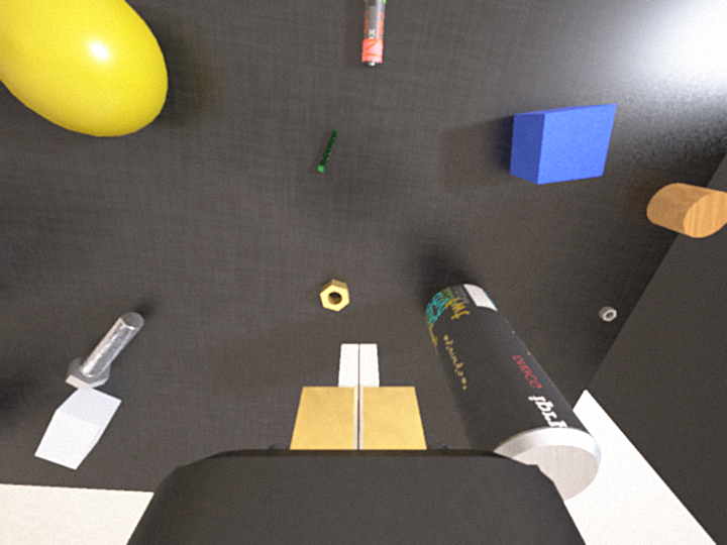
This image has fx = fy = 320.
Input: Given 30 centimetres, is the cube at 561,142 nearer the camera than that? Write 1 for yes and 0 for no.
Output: 1
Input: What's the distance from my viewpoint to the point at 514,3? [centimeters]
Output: 17.2
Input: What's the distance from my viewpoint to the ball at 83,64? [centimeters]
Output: 12.9
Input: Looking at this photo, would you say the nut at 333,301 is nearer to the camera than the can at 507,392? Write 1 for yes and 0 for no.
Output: 0
